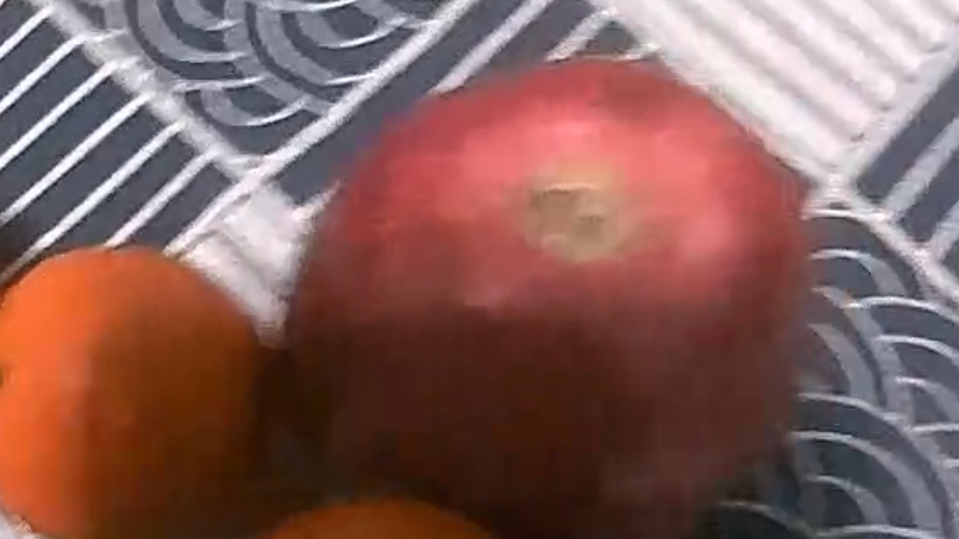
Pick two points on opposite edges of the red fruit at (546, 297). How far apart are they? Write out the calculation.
Actual size ≈ 6.2 cm
Edge pixels: (336, 195), (790, 416)
Size in the image = sqrt((790 - 336)^2 + (416 - 195)^2) = 505 px
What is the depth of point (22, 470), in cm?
13.6
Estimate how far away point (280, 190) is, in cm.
18.1
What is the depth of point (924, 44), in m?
0.175
